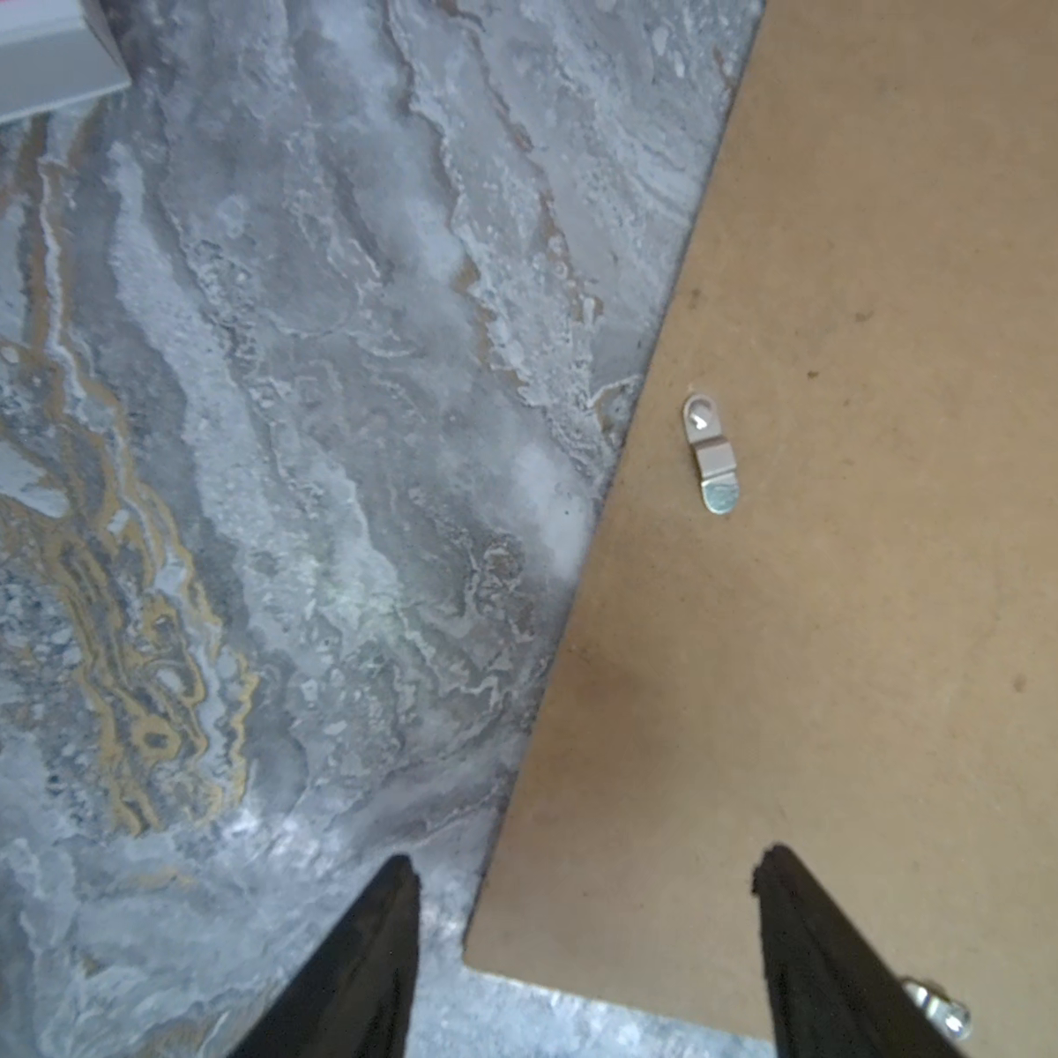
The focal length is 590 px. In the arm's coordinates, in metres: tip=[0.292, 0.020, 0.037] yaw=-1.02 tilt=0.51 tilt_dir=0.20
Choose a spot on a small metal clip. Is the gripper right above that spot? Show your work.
Small metal clip: pixel (719, 482)
Spot straight below the gripper: (556, 811)
Gap right in the image ≈ 0.034 m
Gap up in the image ≈ 0.063 m
Image right, in the arm's axes = (cos(yaw), sin(yaw)) = (cos(-1.02), sin(-1.02)) = (0.523, -0.852)
Image up, in the arm's axes = (-sin(yaw), cos(yaw)) = (0.852, 0.523)
Move = gap right × image right + gap up × image up = 0.034 × (0.523, -0.852) + 0.063 × (0.852, 0.523) = (0.071, 0.004) m
Goal = tip + move = (0.292, 0.020) + (0.071, 0.004) = (0.363, 0.024) m
Length of the move = √(0.071² + 0.004²) = 0.071 m
Lined up (within 0.02 m)? 0.071 ≥ 0.02, so no
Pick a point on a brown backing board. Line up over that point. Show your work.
Brown backing board: pixel (1042, 655)
Spot straight below the gripper: (556, 811)
Gap right in the image ≈ 0.118 m
Gap up in the image ≈ 0.026 m
Image right, in the arm's axes = (cos(yaw), sin(yaw)) = (cos(-1.02), sin(-1.02)) = (0.523, -0.852)
Image up, in the arm's axes = (-sin(yaw), cos(yaw)) = (0.852, 0.523)
Move = gap right × image right + gap up × image up = 0.118 × (0.523, -0.852) + 0.026 × (0.852, 0.523) = (0.084, -0.087) m
Goal = tip + move = (0.292, 0.020) + (0.084, -0.087) = (0.376, -0.067) m
Length of the move = √(0.084² + (-0.087)²) = 0.121 m
Lined up before moving (within 0.02 m)? 0.121 ≥ 0.02, so no
